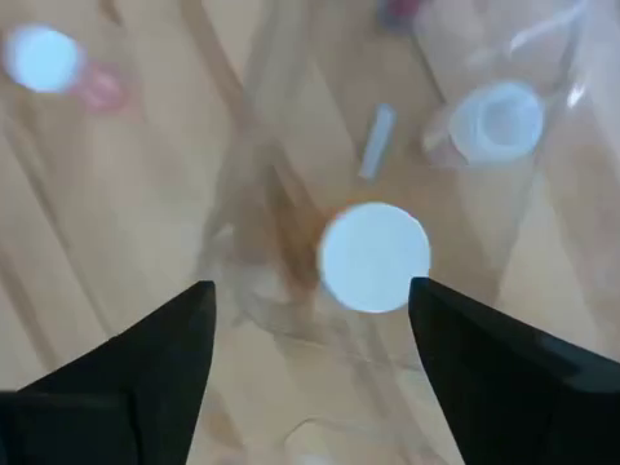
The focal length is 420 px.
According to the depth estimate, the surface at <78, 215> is 21.9cm from the camera.
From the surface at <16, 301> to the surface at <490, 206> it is 26.1cm.
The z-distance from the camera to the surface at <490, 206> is 22.2cm.
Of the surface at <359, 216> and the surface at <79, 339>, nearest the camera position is the surface at <359, 216>.
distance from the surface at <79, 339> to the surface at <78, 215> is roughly 6.9cm
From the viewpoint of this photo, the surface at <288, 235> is 22.1cm away.
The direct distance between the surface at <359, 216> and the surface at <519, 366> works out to 8.5cm.
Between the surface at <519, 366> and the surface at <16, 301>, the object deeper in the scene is the surface at <16, 301>.
